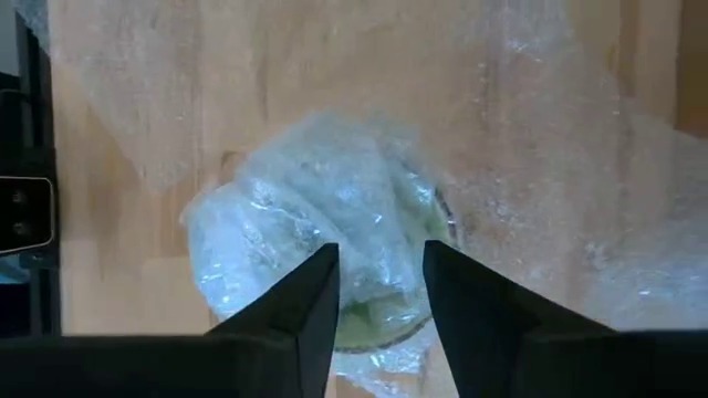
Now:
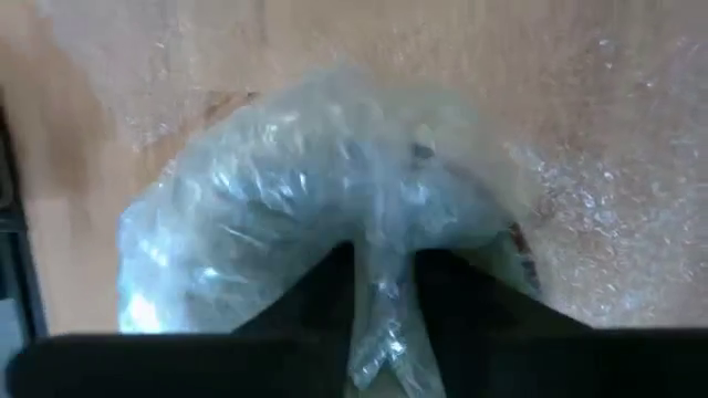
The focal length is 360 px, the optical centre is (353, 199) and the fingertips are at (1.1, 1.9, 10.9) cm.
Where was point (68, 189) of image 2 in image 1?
[98, 233]
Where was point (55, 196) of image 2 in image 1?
[89, 237]
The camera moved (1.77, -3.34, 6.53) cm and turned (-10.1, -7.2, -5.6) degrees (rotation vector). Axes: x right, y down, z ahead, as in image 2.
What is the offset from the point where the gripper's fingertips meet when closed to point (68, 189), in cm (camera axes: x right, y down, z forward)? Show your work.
Same point in image 1: (98, 233)
Lens distortion: small
Corrected for the turn = (98, 233) rotated by (10.1, 7.2, 5.6) degrees = (161, 148)
Disparity in x = 161 - 68 = 93 px
Pixels from centre = 161 - 353 = -192 px
Depth = (focal length · move right - pixels from centre · move ahead) / disparity = (360 · 1.77 - (-192) · 6.53) / 93 = (637.2 - (-1253.76)) / 93 = 1890.96 / 93 = 20.3 cm
Right of the camera ≈ -16.3 cm
Down from the camera ≈ -0.6 cm
From the fingertips = (right, down, depth) - fingertips = (-16.3, -0.6, 20.3) - (1.1, 1.9, 10.9) = (-17.4, -2.5, 9.4) cm
Between the fingers? no
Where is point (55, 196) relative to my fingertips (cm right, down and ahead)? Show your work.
Same point in image 1: (89, 237)
Lens distortion: small
Corrected for the turn = (89, 237) rotated by (10.1, 7.2, 5.6) degrees = (153, 151)
Disparity in x = 153 - 55 = 98 px
Pixels from centre = 153 - 353 = -200 px
Depth = (focal length · move right - pixels from centre · move ahead) / disparity = (360 · 1.77 - (-200) · 6.53) / 98 = (637.2 - (-1306)) / 98 = 1943.2 / 98 = 19.8 cm
Right of the camera ≈ -16.6 cm
Down from the camera ≈ -0.2 cm
From the fingertips = (right, down, depth) - fingertips = (-16.6, -0.2, 19.8) - (1.1, 1.9, 10.9) = (-17.7, -2.1, 8.9) cm
Between the fingers? no
